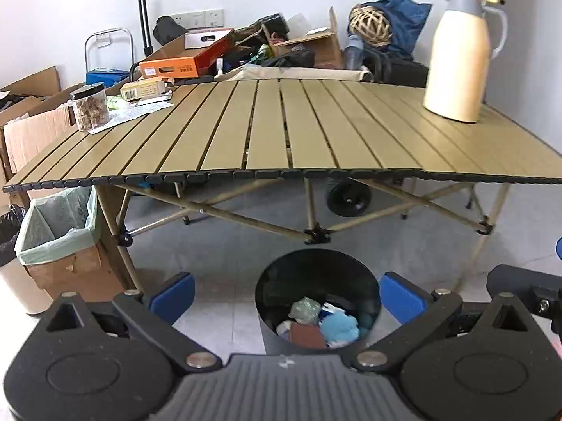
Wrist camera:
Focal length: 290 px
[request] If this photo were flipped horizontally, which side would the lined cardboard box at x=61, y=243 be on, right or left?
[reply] Right.
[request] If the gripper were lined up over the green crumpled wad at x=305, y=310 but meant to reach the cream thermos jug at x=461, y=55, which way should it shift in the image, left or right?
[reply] Right.
